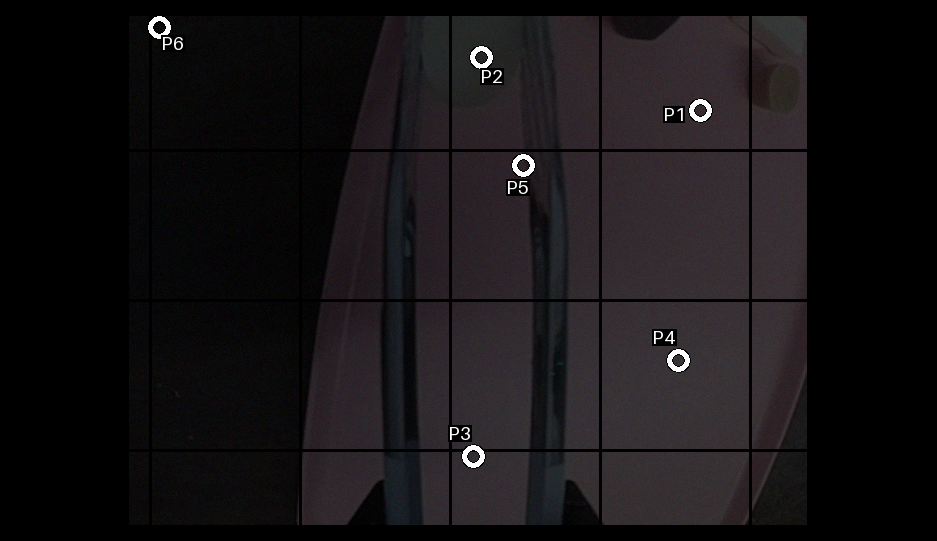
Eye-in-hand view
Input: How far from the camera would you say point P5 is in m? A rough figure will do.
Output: ~0.17 metres
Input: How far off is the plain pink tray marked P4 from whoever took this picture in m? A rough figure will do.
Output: ~0.18 metres
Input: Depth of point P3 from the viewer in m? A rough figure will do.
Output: ~0.18 metres
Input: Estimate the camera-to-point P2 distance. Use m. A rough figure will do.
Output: ~0.11 metres
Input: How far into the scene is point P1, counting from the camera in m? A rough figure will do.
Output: ~0.17 metres
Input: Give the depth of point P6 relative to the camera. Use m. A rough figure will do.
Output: ~0.14 metres
